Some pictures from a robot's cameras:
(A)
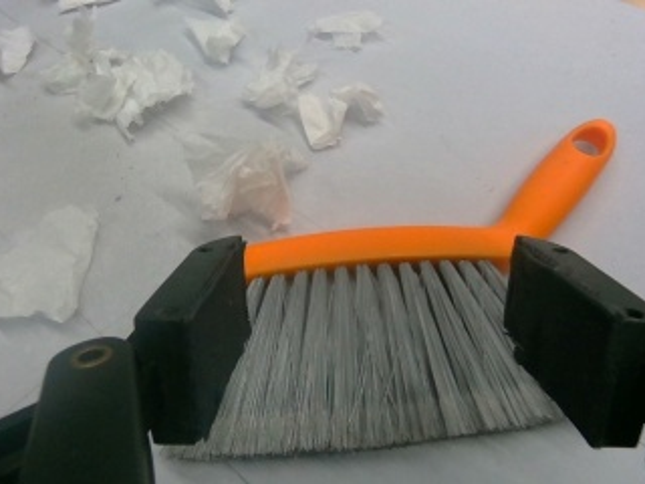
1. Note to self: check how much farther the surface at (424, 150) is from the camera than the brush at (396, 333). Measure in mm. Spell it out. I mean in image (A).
seventy-three millimetres
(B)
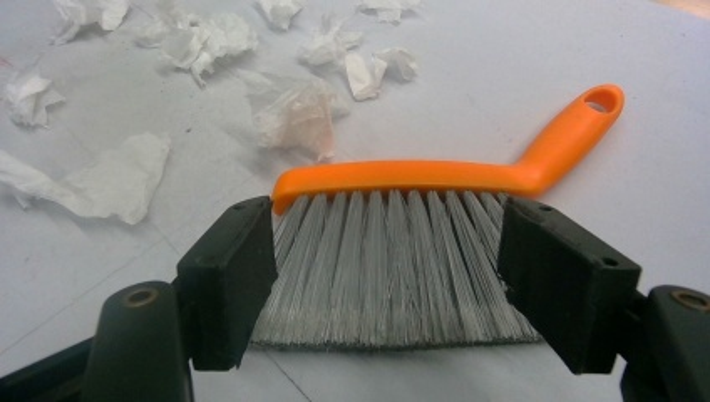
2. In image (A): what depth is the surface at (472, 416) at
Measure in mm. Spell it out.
one hundred thirty-nine millimetres
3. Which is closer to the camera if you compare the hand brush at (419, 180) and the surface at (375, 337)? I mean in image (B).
the surface at (375, 337)
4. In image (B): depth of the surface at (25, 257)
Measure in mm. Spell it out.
one hundred fifty-one millimetres
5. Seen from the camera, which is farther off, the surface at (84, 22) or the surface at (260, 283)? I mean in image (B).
the surface at (84, 22)
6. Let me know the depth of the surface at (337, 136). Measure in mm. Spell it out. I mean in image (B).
one hundred ninety-eight millimetres
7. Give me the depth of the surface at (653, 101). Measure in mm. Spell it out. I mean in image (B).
two hundred twenty-four millimetres
